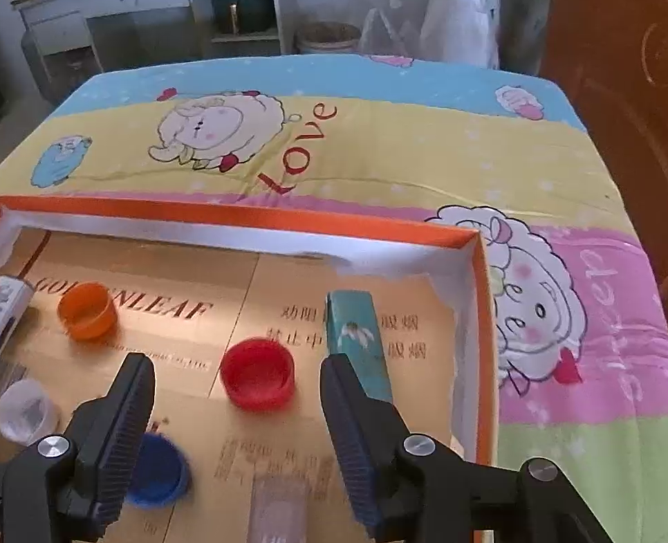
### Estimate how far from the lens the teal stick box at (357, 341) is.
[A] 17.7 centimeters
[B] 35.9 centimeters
[A]

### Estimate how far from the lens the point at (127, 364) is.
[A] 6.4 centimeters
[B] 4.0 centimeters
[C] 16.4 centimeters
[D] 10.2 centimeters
[D]

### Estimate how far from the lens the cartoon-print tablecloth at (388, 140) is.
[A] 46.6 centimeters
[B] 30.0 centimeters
[B]

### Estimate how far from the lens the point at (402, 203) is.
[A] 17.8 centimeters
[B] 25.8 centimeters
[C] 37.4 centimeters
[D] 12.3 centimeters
[B]

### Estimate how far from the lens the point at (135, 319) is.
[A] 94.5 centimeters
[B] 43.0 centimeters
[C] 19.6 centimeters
[C]

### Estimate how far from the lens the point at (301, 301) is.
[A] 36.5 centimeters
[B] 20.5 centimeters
[B]

